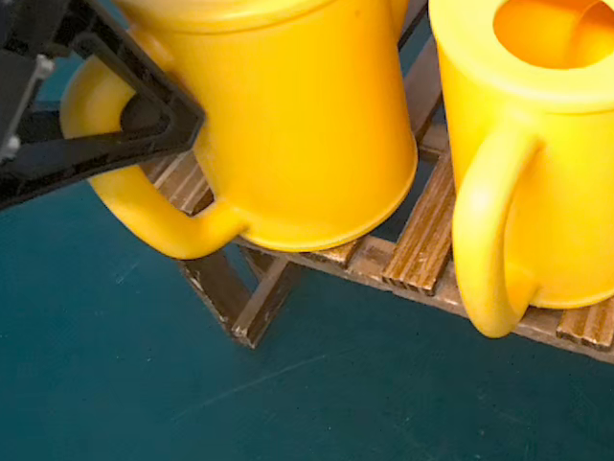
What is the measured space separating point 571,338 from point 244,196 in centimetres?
14.7

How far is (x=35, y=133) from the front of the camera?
0.718 feet

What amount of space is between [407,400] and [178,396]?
14.6 centimetres

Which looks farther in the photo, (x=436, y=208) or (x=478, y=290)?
(x=436, y=208)

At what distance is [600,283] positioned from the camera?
0.245 metres

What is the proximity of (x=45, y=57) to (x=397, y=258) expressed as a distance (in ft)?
0.518

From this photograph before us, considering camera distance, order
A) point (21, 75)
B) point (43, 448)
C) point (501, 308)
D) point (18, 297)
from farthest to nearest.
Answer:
point (18, 297) > point (43, 448) > point (501, 308) > point (21, 75)

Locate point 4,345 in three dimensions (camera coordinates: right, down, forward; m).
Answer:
(-0.184, 0.070, 0.525)

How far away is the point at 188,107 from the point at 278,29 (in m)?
0.041

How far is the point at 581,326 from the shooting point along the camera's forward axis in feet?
0.835

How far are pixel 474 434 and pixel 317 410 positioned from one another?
10.1cm

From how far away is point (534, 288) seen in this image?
0.806 feet

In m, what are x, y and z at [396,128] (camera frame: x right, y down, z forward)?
(0.040, -0.042, 0.288)

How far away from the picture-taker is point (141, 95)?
0.780ft

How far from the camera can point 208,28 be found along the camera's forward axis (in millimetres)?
230

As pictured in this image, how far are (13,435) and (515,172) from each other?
1.303ft

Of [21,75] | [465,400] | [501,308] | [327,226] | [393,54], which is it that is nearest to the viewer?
[21,75]

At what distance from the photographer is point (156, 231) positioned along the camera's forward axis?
10.81 inches

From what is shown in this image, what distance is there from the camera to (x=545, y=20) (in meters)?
0.207

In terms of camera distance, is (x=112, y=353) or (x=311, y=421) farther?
(x=112, y=353)

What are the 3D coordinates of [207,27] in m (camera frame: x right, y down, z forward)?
(-0.028, -0.061, 0.230)

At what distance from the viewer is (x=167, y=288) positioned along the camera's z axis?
51.8 centimetres

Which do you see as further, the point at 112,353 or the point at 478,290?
the point at 112,353
